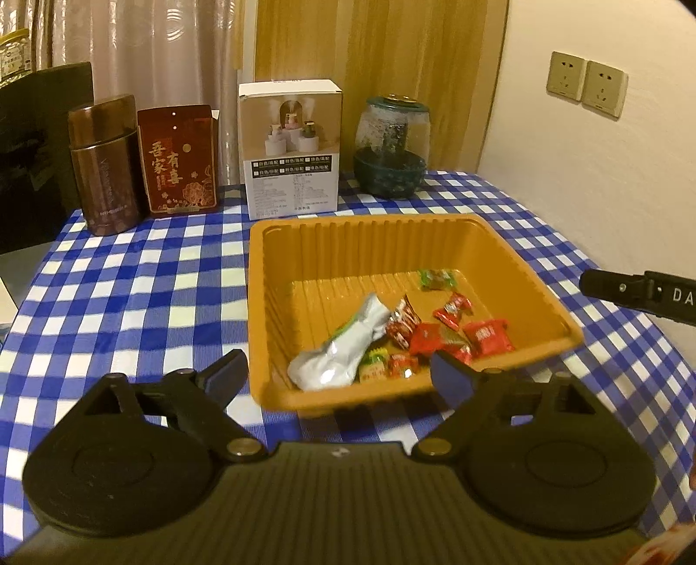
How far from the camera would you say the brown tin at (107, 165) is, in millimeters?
~341 mm

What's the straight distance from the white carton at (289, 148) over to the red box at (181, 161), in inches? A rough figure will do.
~6 in

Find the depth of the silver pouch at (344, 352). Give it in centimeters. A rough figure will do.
~26 cm

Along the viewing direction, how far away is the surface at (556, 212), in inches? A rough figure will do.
~20 in

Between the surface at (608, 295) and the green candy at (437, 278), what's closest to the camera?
the surface at (608, 295)

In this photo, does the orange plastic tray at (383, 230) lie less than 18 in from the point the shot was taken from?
yes

